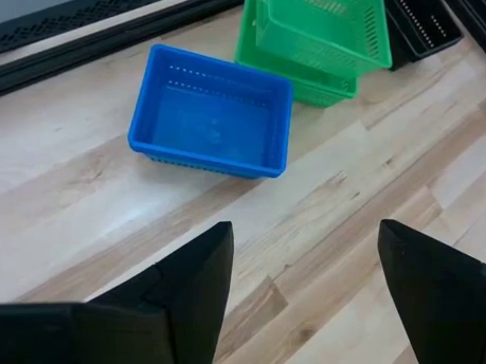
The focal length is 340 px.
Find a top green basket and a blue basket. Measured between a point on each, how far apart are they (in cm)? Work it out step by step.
Top green basket: at (321, 19), depth ~ 44.8 cm
Blue basket: at (213, 111), depth ~ 41.3 cm
Gap across the image ~ 18.6 cm
Depth gap = 44.8 - 41.3 = 3.5 cm
Distance = sqrt(gap across the image**2 + depth gap**2) = sqrt(18.6**2 + 3.5**2) = 18.9 cm
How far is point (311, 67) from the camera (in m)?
0.40
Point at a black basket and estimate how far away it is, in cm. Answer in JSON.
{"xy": [425, 31], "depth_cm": 54.3}
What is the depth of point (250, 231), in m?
0.40
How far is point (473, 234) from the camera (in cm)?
50.1
